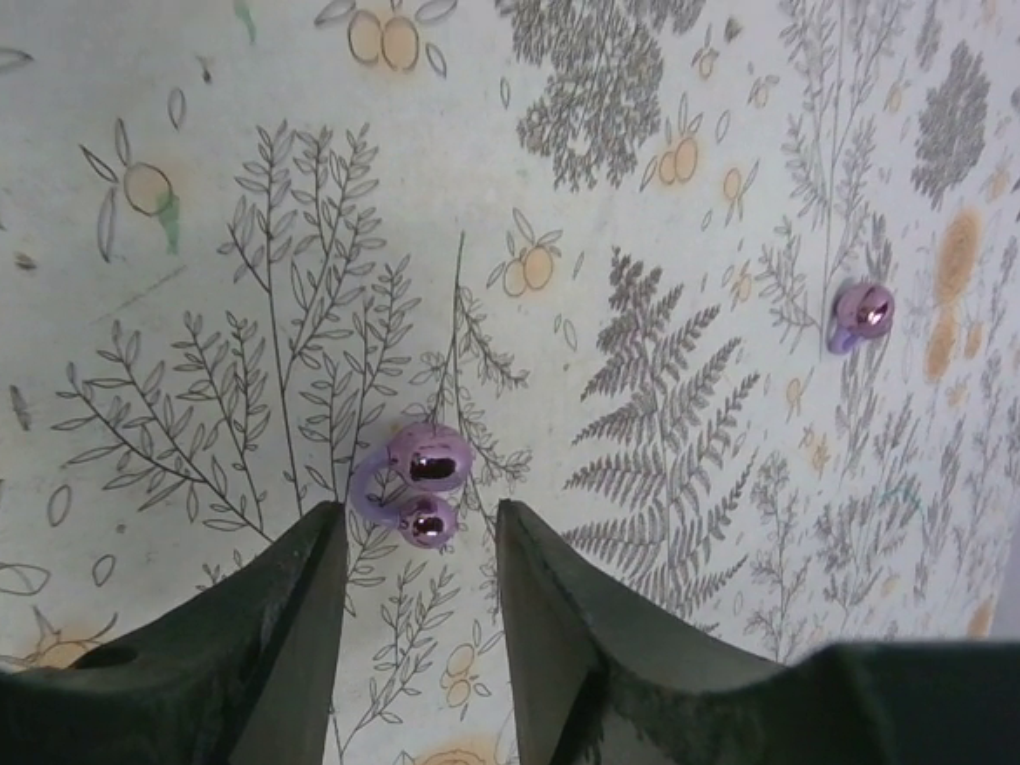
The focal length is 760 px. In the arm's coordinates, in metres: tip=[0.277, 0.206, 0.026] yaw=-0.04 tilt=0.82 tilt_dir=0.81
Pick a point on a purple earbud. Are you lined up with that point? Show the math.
Purple earbud: at (865, 300)
Spot straight below the gripper: (356, 482)
Error right in the image ≈ 0.208 m
Error up in the image ≈ 0.025 m
Image right, in the arm's axes = (cos(yaw), sin(yaw)) = (cos(-0.04), sin(-0.04)) = (0.999, -0.040)
Image up, in the arm's axes = (-sin(yaw), cos(yaw)) = (0.040, 0.999)
Move = error right × image right + error up × image up = 0.208 × (0.999, -0.040) + 0.025 × (0.040, 0.999) = (0.209, 0.017) m
New position = tip + move = (0.277, 0.206) + (0.209, 0.017) = (0.486, 0.223) m
Distance to move = √(0.209² + 0.017²) = 0.210 m
Lined up (within 0.02 m)? 0.210 ≥ 0.02, so no
